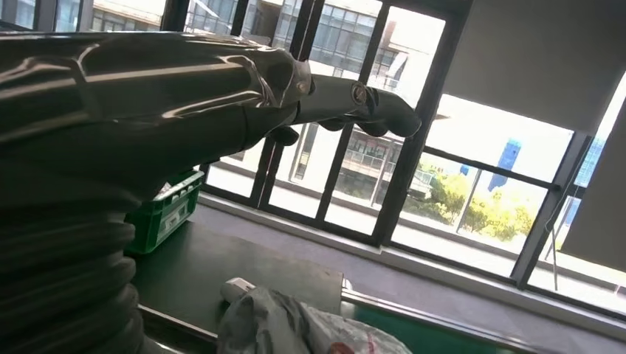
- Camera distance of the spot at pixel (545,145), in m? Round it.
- approximately 2.5 metres
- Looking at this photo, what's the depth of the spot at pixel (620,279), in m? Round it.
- approximately 2.5 metres
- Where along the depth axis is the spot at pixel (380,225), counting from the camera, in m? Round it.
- approximately 2.6 metres
